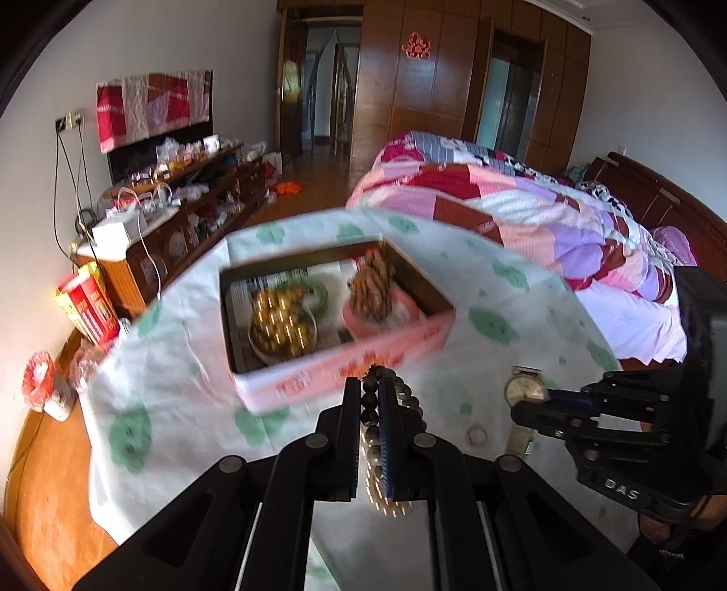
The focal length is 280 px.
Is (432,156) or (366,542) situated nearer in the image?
(366,542)

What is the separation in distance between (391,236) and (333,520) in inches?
14.70

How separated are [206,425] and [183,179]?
4.996ft

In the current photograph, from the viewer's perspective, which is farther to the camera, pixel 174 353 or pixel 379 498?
pixel 174 353

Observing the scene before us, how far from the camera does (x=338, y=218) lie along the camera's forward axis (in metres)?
0.44

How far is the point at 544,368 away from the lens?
0.25 metres

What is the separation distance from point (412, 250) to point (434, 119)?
2.88 metres

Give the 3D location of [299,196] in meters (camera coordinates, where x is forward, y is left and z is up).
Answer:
(2.155, 0.565, 0.982)

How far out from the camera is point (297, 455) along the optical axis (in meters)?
0.07

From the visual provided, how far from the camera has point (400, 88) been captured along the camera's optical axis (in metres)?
2.19

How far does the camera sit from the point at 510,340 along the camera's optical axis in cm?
27.8

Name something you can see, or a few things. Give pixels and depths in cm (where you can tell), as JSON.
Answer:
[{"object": "open pink tin", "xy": [336, 368], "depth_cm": 20.5}, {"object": "patchwork quilt", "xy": [522, 214], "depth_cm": 67.9}, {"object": "cluttered low wooden cabinet", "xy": [181, 205], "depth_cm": 100.9}, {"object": "watch", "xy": [522, 391], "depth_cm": 17.4}, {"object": "small ring", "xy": [475, 435]}, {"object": "red-and-white cloth", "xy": [150, 107]}]

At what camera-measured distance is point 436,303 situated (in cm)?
26.7

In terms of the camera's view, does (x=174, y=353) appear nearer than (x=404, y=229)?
Yes

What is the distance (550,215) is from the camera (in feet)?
2.13

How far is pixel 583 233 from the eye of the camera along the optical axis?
23.77 inches

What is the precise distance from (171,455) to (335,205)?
213.8 centimetres

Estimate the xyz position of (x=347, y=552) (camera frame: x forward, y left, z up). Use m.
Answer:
(0.126, 0.012, -0.147)
